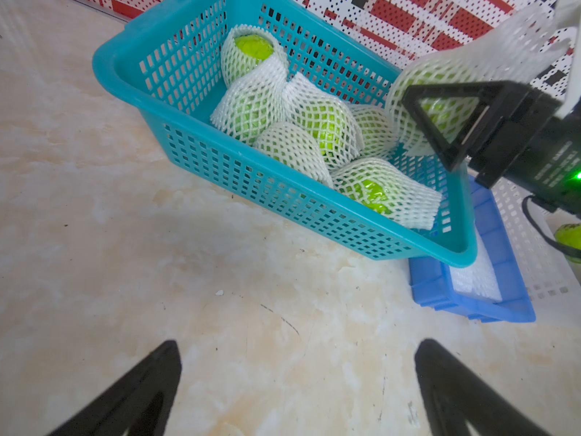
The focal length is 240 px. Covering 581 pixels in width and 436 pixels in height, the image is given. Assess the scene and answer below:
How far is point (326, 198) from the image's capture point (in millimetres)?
192

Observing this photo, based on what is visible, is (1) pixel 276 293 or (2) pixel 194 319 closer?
(2) pixel 194 319

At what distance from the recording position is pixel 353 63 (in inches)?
13.51

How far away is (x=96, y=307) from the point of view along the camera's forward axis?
7.90 inches

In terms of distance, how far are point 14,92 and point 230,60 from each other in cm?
21.8

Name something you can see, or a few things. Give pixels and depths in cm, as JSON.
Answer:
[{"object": "teal basket", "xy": [111, 65], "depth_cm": 17.6}]

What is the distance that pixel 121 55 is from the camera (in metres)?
0.185

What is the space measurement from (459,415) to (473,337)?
31.8 cm

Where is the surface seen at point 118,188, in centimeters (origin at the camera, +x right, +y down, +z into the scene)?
(-16.9, -2.7, 24.6)

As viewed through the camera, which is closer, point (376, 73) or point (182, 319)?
point (182, 319)

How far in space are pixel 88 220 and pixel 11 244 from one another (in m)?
0.050

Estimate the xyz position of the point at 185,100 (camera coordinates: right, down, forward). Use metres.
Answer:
(-0.119, -0.125, 0.281)

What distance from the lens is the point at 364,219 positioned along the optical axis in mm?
197

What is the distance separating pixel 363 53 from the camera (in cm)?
32.9

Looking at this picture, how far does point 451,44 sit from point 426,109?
276 mm

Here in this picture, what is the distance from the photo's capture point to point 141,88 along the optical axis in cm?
21.1

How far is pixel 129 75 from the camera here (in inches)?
7.69

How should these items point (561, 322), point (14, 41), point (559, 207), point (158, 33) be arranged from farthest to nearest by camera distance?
point (561, 322), point (14, 41), point (158, 33), point (559, 207)
